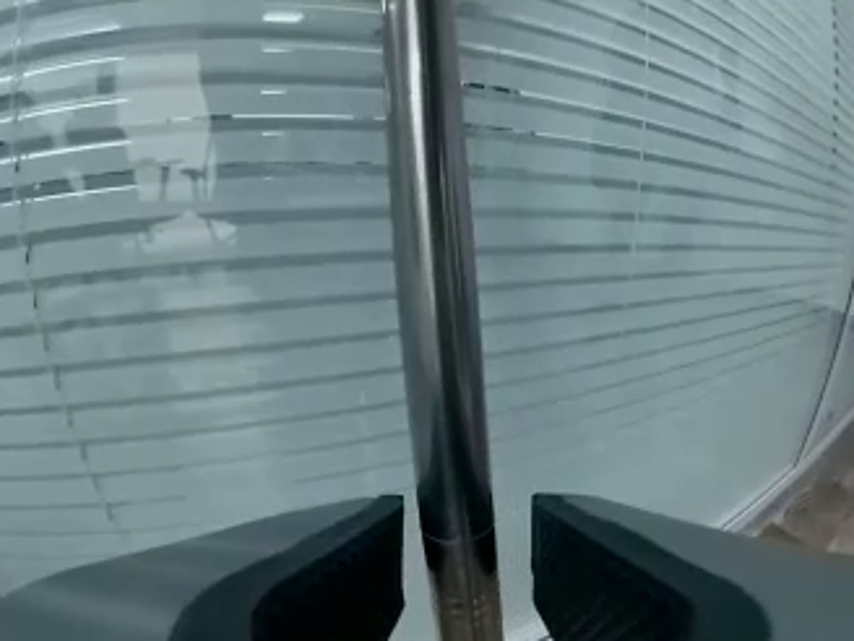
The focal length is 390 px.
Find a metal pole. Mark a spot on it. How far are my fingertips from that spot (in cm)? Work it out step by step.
Where the fingertips would meet: pixel (500, 485), depth ~ 11.0 cm
Metal pole: pixel (423, 58), depth ~ 7.6 cm
Forward = object depth - fingertip depth = 7.6 - 11.0 = -3.4 cm
Right of the fingertips ~ -1.9 cm
Down from the fingertips ~ -10.7 cm
Total distance = sqrt(forward**2 + right**2 + down**2) = sqrt((-3.4)**2 + (-1.9)**2 + (-10.7)**2) = 11.4 cm
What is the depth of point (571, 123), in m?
0.256
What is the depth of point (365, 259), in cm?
22.6
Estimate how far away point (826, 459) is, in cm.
68.2
